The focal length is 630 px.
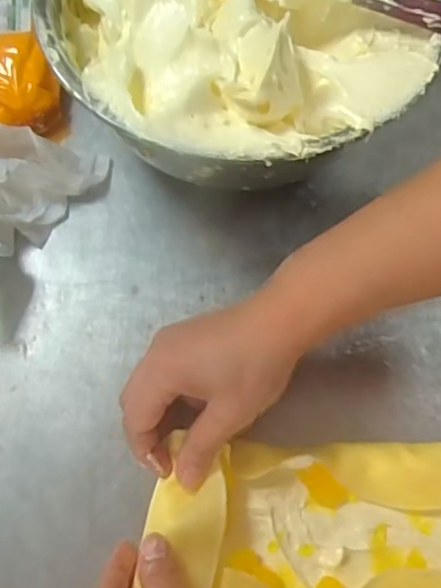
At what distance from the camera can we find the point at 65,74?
0.36m

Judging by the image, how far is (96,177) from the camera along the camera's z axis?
454 mm

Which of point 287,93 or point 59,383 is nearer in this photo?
point 287,93

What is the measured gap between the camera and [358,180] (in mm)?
472

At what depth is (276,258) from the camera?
1.455 ft

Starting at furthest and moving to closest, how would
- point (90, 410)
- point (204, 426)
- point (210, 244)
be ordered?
point (210, 244) > point (90, 410) > point (204, 426)

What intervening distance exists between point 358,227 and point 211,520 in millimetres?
180

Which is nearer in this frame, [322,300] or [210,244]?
[322,300]

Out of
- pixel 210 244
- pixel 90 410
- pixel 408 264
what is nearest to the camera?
pixel 408 264

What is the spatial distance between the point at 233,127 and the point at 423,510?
251mm

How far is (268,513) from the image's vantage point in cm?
37.9

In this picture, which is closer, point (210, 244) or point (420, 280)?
point (420, 280)

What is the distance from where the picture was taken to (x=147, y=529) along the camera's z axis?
353mm

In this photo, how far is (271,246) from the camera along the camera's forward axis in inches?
17.61

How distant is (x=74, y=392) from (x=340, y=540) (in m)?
0.18

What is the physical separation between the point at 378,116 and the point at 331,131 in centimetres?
2.8

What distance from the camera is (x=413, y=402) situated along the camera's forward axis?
0.42m

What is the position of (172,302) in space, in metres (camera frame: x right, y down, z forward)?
(-0.033, 0.005, 0.434)

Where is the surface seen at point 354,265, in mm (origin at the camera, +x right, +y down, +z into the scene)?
(69, -15, 323)

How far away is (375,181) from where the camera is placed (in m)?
0.47

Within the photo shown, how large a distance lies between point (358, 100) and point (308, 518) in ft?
0.81

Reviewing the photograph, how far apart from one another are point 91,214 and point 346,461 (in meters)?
0.24

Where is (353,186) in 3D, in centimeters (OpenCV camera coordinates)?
(10.0, -8.1, 47.0)
